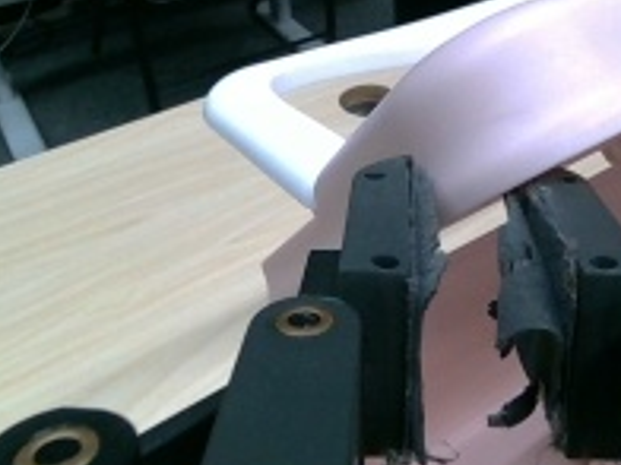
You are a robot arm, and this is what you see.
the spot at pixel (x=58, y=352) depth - 39.9 centimetres
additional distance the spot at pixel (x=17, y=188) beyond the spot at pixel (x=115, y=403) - 13.7 centimetres
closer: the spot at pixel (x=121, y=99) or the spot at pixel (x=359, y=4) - the spot at pixel (x=121, y=99)
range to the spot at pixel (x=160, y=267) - 44.1 centimetres
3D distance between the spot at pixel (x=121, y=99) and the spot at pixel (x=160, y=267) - 138.6 centimetres
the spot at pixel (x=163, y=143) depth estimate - 53.6 centimetres
